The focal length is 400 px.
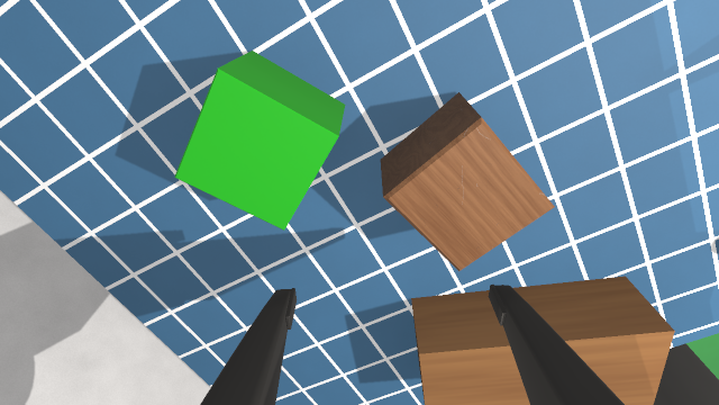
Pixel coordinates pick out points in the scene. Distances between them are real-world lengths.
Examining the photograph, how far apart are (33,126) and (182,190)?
2.92 inches

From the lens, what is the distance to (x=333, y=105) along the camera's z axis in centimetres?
17.3

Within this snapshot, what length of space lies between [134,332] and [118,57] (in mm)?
204

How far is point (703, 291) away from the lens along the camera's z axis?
0.232 m

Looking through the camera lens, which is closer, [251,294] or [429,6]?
[429,6]

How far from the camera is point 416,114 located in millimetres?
187

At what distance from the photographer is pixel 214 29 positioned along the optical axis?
0.172 metres

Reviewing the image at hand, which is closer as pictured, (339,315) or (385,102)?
(385,102)

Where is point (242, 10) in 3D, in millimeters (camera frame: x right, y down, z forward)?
(-49, -81, 168)

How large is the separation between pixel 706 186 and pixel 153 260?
297 mm

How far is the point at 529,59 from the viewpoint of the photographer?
0.573ft

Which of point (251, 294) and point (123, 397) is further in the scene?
point (123, 397)

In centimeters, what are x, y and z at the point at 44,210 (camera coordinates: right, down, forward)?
(-17.0, 0.5, 21.5)

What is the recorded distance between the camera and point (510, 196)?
6.20 inches

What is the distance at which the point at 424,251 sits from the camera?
223mm

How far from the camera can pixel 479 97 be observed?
18.3cm

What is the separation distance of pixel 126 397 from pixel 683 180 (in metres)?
0.353
